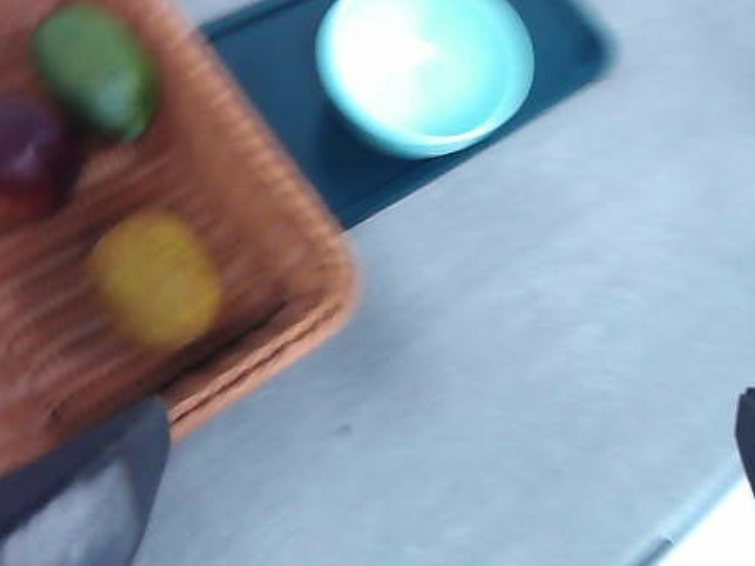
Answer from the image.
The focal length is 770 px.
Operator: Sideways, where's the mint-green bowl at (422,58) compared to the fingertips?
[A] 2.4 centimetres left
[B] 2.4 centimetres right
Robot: A
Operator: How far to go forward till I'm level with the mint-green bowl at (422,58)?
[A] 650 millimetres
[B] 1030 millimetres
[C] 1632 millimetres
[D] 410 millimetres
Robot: D
